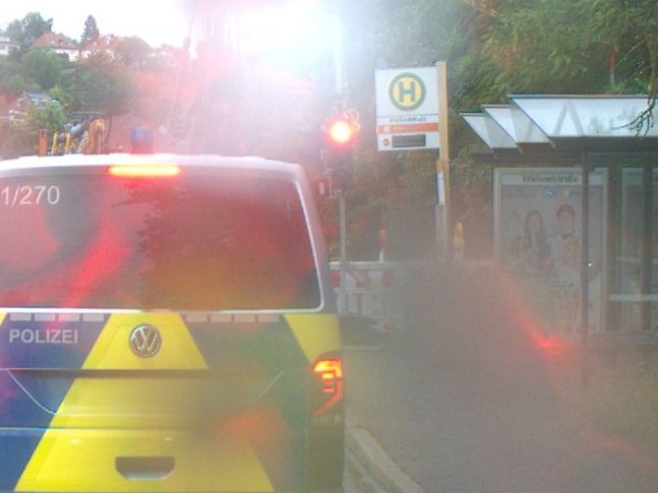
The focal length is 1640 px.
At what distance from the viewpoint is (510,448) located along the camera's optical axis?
481 inches

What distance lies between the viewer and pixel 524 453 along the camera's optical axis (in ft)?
39.0

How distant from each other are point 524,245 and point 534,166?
89 cm

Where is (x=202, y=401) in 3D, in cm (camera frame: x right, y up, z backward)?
(-53, -63, -698)

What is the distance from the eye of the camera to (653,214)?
59.3 feet

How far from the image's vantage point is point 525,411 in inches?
576

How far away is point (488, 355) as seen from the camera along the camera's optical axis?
2139cm

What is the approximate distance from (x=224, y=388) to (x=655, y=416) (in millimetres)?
6911

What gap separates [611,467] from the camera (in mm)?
11271

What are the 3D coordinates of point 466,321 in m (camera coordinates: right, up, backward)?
(1.89, -1.00, -23.42)

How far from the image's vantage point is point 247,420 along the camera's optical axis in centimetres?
702

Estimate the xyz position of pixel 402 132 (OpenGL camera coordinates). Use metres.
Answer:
(0.83, 1.27, -19.45)

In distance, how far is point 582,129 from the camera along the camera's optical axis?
50.0 ft

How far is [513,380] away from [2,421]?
1101 cm

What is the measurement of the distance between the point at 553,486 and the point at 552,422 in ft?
11.5

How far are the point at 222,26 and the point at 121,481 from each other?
52.1 m

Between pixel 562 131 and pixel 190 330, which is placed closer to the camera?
pixel 190 330

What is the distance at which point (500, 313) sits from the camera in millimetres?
19394

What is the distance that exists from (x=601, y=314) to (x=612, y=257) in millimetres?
651
